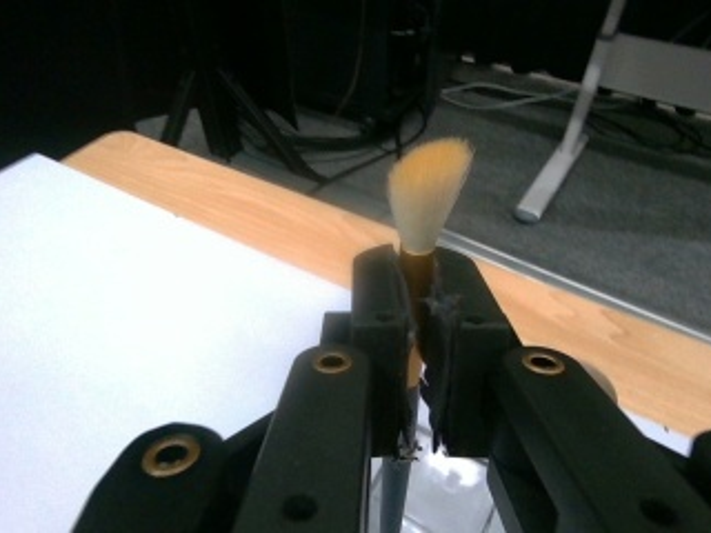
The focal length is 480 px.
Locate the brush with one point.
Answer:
(429, 187)

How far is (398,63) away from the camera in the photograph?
1574 millimetres

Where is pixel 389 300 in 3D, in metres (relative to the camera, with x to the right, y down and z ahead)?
(0.006, 0.006, 0.083)

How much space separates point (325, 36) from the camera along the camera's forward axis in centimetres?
136.9

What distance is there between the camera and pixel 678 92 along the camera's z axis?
1.297m

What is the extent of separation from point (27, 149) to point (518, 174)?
1358 millimetres

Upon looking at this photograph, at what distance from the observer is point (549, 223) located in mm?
1380

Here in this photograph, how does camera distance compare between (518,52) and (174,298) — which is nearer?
(174,298)

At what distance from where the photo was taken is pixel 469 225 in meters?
1.381

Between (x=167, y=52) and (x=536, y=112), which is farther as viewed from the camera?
(x=536, y=112)

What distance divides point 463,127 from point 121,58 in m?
1.099

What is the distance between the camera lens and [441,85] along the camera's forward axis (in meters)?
1.750

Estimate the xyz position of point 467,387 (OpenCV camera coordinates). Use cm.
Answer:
(1.8, 2.0, 7.8)

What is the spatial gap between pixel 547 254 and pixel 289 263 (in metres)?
1.054

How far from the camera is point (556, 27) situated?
178.6 cm

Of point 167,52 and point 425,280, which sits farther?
point 167,52

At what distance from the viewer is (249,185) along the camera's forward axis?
0.490 meters

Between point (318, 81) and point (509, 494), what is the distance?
1.556 meters
